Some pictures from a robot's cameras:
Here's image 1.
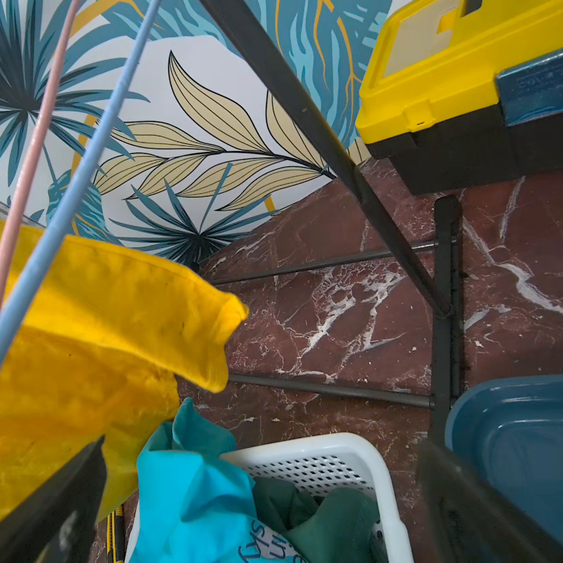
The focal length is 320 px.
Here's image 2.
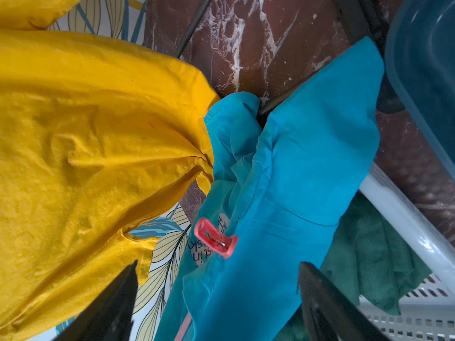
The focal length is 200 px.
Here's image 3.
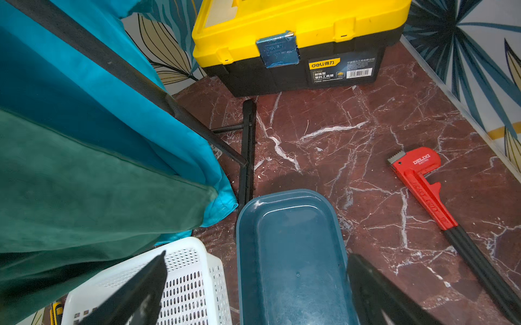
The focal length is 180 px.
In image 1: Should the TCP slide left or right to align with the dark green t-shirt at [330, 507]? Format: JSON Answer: {"result": "right"}
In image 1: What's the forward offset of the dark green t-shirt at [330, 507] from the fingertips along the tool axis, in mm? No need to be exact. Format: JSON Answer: {"result_mm": 112}
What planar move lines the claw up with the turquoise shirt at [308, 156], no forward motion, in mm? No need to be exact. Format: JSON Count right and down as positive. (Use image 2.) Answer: {"right_mm": 78, "down_mm": -12}
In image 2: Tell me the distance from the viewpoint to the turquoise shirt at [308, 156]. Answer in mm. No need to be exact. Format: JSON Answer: {"result_mm": 174}
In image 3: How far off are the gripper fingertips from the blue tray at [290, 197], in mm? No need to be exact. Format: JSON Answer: {"result_mm": 227}
